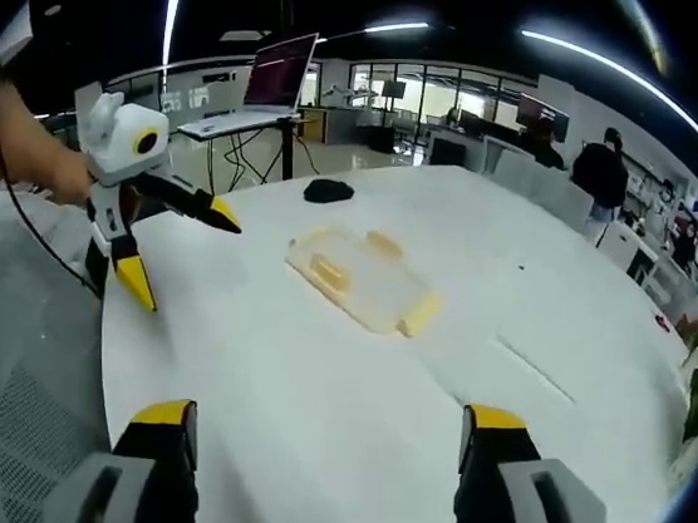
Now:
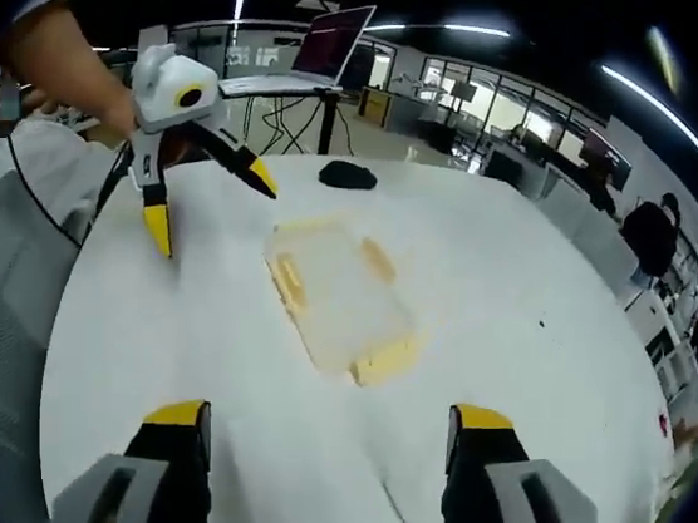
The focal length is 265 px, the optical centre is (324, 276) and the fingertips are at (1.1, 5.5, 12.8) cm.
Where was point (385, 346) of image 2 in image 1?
[415, 306]
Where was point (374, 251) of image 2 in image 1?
[380, 240]
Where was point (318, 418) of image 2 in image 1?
[390, 368]
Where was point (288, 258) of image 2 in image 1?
[322, 258]
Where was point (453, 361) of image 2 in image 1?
[469, 306]
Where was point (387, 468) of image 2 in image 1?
[455, 391]
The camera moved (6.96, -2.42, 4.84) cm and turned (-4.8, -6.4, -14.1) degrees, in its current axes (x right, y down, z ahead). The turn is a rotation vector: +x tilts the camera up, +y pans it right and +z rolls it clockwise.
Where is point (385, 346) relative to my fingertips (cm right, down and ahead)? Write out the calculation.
Same point in image 1: (415, 306)
Lens distortion: small
With the camera's turn undone = (415, 306) rotated by (4.8, 6.4, 14.1) degrees = (440, 310)
Shift in x = 440 − 385 = 55 px
Pixels from centre = 440 − 324 = 116 px
Depth = (focal length × move right − pixels from centre × move ahead) ÷ shift = (265 × 6.96 − 116 × 4.84) ÷ 55 = (1844.4 − 561.44) ÷ 55 = 1282.96 ÷ 55 = 23.3 cm
Right of the camera ≈ 5.7 cm
Down from the camera ≈ 6.4 cm
From the fingertips = (right, down, depth) − fingertips = (5.7, 6.4, 23.3) − (1.1, 5.5, 12.8) = (4.6, 0.9, 10.5) cm
If I closed now, would that point be between the fingertips? no
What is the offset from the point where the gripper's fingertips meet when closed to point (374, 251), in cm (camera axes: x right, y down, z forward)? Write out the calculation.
Same point in image 1: (380, 240)
Lens distortion: small
With the camera's turn undone = (380, 240) rotated by (4.8, 6.4, 14.1) degrees = (423, 235)
Shift in x = 423 − 374 = 49 px
Pixels from centre = 423 − 324 = 99 px
Depth = (focal length × move right − pixels from centre × move ahead) ÷ shift = (265 × 6.96 − 99 × 4.84) ÷ 49 = (1844.4 − 479.16) ÷ 49 = 1365.24 ÷ 49 = 27.9 cm
Right of the camera ≈ 5.4 cm
Down from the camera ≈ -2.7 cm
From the fingertips = (right, down, depth) − fingertips = (5.4, -2.7, 27.9) − (1.1, 5.5, 12.8) = (4.3, -8.2, 15.1) cm
If I closed now, would that point be between the fingertips? no
